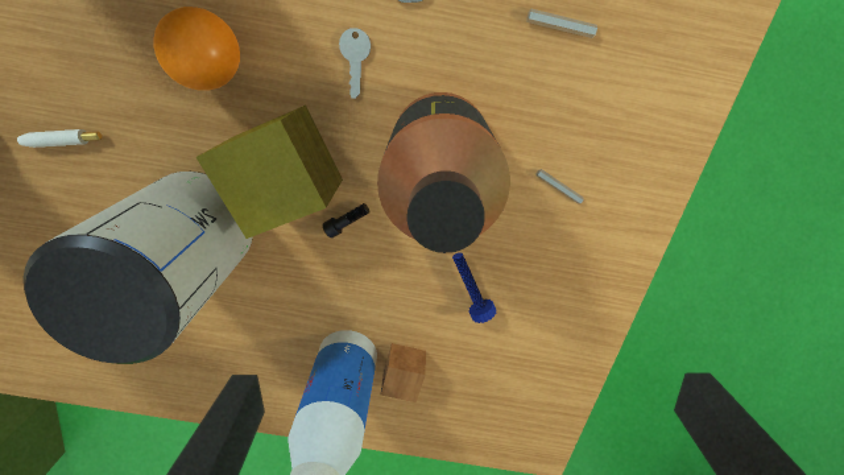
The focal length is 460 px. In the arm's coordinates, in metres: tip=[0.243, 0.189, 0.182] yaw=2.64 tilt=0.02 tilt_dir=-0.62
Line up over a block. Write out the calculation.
Block: pixel (273, 172)
Going straight down, the gripper lands at: (453, 230)
Gap right in the picture ≈ -0.095 m
Gap up in the picture ≈ 0.000 m
Picture right, in the arm's axes = (cos(yaw), sin(yaw)) = (cos(2.64), sin(2.64)) = (-0.877, 0.481)
Picture up, in the arm's axes = (-sin(yaw), cos(yaw)) = (-0.481, -0.877)
Move = gap right × picture right + gap up × picture up = -0.095 × (-0.877, 0.481) + 0.000 × (-0.481, -0.877) = (0.083, -0.046) m
Goal = tip + move = (0.243, 0.189) + (0.083, -0.046) = (0.326, 0.143) m
Length of the move = √(0.083² + (-0.046)²) = 0.095 m
Lined up before the move (within 0.02 m)? 0.095 ≥ 0.02, so no
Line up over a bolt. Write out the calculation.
Bolt: pixel (344, 221)
Going straight down, the gripper lands at: (453, 230)
Gap right in the picture ≈ -0.067 m
Gap up in the picture ≈ -0.046 m
Picture right, in the arm's axes = (cos(yaw), sin(yaw)) = (cos(2.64), sin(2.64)) = (-0.877, 0.481)
Picture up, in the arm's axes = (-sin(yaw), cos(yaw)) = (-0.481, -0.877)
Move = gap right × picture right + gap up × picture up = -0.067 × (-0.877, 0.481) + (-0.046) × (-0.481, -0.877) = (0.081, 0.008) m
Goal = tip + move = (0.243, 0.189) + (0.081, 0.008) = (0.324, 0.197) m
Length of the move = √(0.081² + 0.008²) = 0.081 m
Lined up before the move (within 0.02 m)? 0.081 ≥ 0.02, so no
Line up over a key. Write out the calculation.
Key: pixel (355, 56)
Going straight down, the gripper lands at: (453, 230)
Gap right in the picture ≈ -0.054 m
Gap up in the picture ≈ 0.056 m
Picture right, in the arm's axes = (cos(yaw), sin(yaw)) = (cos(2.64), sin(2.64)) = (-0.877, 0.481)
Picture up, in the arm's axes = (-sin(yaw), cos(yaw)) = (-0.481, -0.877)
Move = gap right × picture right + gap up × picture up = -0.054 × (-0.877, 0.481) + 0.056 × (-0.481, -0.877) = (0.020, -0.075) m
Goal = tip + move = (0.243, 0.189) + (0.020, -0.075) = (0.263, 0.114) m
Length of the move = √(0.020² + (-0.075)²) = 0.078 m
Lined up before the move (within 0.02 m)? 0.078 ≥ 0.02, so no
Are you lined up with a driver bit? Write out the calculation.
Driver bit: pixel (559, 186)
Going straight down, the gripper lands at: (453, 230)
Gap right in the picture ≈ 0.075 m
Gap up in the picture ≈ -0.024 m (as if seen from straight overhead; perspective puts the point's pixel above the landing spot)
Picture right, in the arm's axes = (cos(yaw), sin(yaw)) = (cos(2.64), sin(2.64)) = (-0.877, 0.481)
Picture up, in the arm's axes = (-sin(yaw), cos(yaw)) = (-0.481, -0.877)
Move = gap right × picture right + gap up × picture up = 0.075 × (-0.877, 0.481) + (-0.024) × (-0.481, -0.877) = (-0.054, 0.057) m
Goal = tip + move = (0.243, 0.189) + (-0.054, 0.057) = (0.189, 0.246) m
Length of the move = √((-0.054)² + 0.057²) = 0.079 m
Lined up (within 0.02 m)? 0.079 ≥ 0.02, so no
